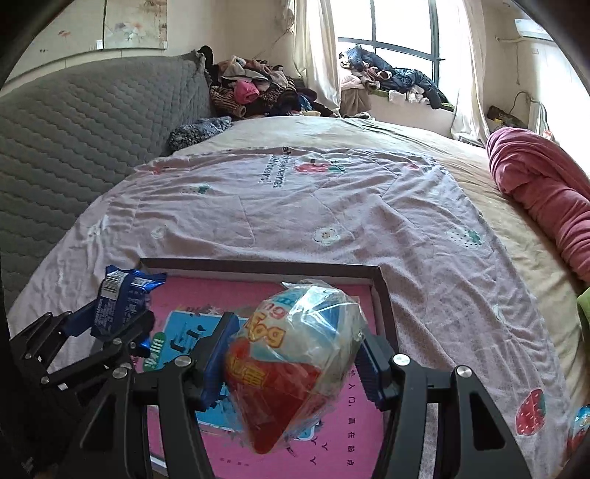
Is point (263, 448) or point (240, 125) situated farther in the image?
point (240, 125)

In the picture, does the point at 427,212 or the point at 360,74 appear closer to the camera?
the point at 427,212

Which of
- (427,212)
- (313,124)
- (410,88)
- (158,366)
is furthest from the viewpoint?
(410,88)

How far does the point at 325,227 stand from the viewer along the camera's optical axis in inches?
12.50

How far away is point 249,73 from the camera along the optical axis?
124.6 cm

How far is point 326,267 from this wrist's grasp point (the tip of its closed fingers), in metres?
0.120

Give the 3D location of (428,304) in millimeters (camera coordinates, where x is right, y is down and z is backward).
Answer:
(154, 54, -220)

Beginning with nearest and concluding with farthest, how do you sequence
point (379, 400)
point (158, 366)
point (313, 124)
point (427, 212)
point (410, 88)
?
point (379, 400), point (158, 366), point (427, 212), point (313, 124), point (410, 88)

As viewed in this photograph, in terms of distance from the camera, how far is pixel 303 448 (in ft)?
0.436

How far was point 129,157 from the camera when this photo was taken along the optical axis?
0.649 meters

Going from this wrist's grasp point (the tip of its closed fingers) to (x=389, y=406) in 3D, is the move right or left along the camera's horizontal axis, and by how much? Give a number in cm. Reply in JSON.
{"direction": "right", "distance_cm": 3.2}

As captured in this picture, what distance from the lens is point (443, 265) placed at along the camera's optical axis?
0.844 ft

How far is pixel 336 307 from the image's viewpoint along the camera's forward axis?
0.090 meters

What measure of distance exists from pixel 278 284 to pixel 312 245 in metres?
0.074

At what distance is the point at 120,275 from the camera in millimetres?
151

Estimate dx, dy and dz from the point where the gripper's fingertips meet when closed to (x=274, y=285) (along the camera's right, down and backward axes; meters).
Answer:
(-0.022, -0.006, -0.125)

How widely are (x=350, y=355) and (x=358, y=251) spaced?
8.34 inches

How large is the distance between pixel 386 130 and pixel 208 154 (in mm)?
833

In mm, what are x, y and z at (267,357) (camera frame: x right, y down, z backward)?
(-9, 34, -73)

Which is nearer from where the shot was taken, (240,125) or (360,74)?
(240,125)

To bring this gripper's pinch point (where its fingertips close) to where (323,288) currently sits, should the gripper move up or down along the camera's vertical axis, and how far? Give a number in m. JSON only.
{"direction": "up", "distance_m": 0.023}

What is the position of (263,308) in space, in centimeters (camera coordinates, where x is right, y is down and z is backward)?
(-1.2, 2.1, -9.0)

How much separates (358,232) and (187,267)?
0.230 meters

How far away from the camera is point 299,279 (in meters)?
0.250

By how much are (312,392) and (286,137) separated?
87.4 centimetres

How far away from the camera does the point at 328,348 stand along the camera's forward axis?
76 mm

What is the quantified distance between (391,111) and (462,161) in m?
1.796
